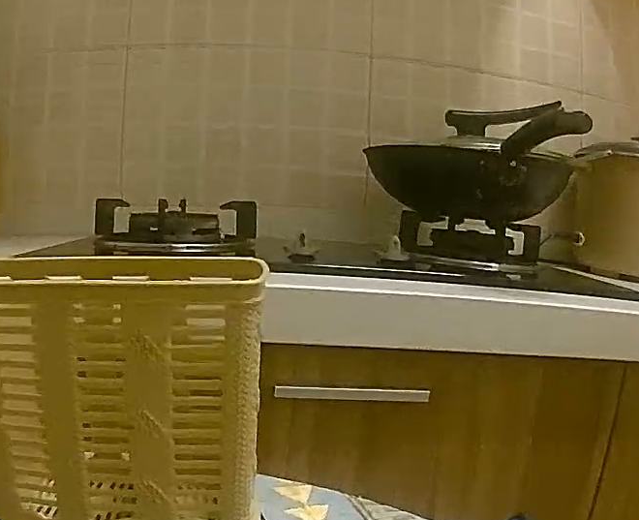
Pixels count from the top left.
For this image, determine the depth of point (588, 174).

Roughly 103.0 centimeters

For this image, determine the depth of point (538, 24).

Roughly 112.6 centimeters

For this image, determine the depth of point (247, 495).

Roughly 28.6 centimeters

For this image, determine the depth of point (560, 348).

Roughly 54.6 centimeters

